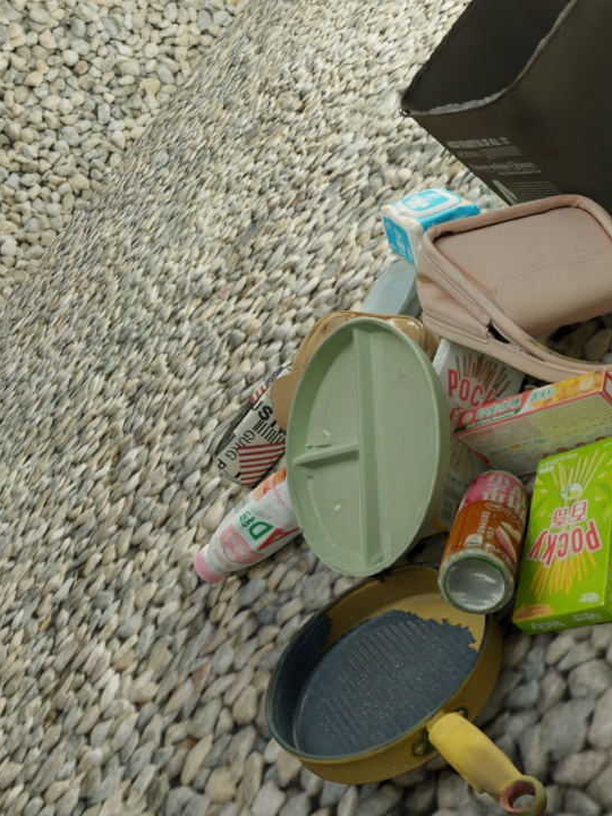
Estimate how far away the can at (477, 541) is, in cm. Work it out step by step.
Opposite edges: (495, 469), (470, 613)
Real size ≈ 11.6 cm
Size in the image = √((495 − 470)² + (613 − 469)²) = 146 px
Focal length ≈ 1040 px
Distance = focal length × real size / size in the image = 1040 × 11.6 / 146 = 82.6 cm
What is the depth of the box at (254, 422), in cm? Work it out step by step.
Opposite edges: (290, 366), (216, 467)
Real size ≈ 15.0 cm
Size in the image = √((290 − 216)² + (467 − 366)²) = 125 px
Distance = focal length × real size / size in the image = 1040 × 15.0 / 125 = 124.8 cm
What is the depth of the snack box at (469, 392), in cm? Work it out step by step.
Opposite edges: (511, 367), (463, 484)
Real size ≈ 11.8 cm
Size in the image = √((511 − 463)² + (484 − 367)²) = 126 px
Distance = focal length × real size / size in the image = 1040 × 11.8 / 126 = 97.4 cm
